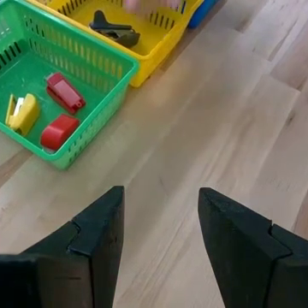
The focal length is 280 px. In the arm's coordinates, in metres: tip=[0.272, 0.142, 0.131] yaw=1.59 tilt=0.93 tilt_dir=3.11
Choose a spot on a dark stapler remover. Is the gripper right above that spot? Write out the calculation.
Dark stapler remover: pixel (116, 32)
Going straight down, the gripper lands at: (143, 268)
Gap right in the image ≈ -0.030 m
Gap up in the image ≈ 0.231 m
Image right, in the arm's axes = (cos(yaw), sin(yaw)) = (cos(1.59), sin(1.59)) = (-0.019, 1.000)
Image up, in the arm's axes = (-sin(yaw), cos(yaw)) = (-1.000, -0.019)
Move = gap right × image right + gap up × image up = -0.030 × (-0.019, 1.000) + 0.231 × (-1.000, -0.019) = (-0.230, -0.034) m
Goal = tip + move = (0.272, 0.142) + (-0.230, -0.034) = (0.042, 0.108) m
Distance to move = √((-0.230)² + (-0.034)²) = 0.232 m
Lined up (within 0.02 m)? 0.232 ≥ 0.02, so no
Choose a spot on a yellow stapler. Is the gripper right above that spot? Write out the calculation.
Yellow stapler: pixel (22, 111)
Going straight down, the gripper lands at: (143, 268)
Gap right in the image ≈ -0.109 m
Gap up in the image ≈ 0.125 m
Image right, in the arm's axes = (cos(yaw), sin(yaw)) = (cos(1.59), sin(1.59)) = (-0.019, 1.000)
Image up, in the arm's axes = (-sin(yaw), cos(yaw)) = (-1.000, -0.019)
Move = gap right × image right + gap up × image up = -0.109 × (-0.019, 1.000) + 0.125 × (-1.000, -0.019) = (-0.123, -0.111) m
Goal = tip + move = (0.272, 0.142) + (-0.123, -0.111) = (0.149, 0.031) m
Distance to move = √((-0.123)² + (-0.111)²) = 0.166 m
Lined up (within 0.02 m)? 0.166 ≥ 0.02, so no
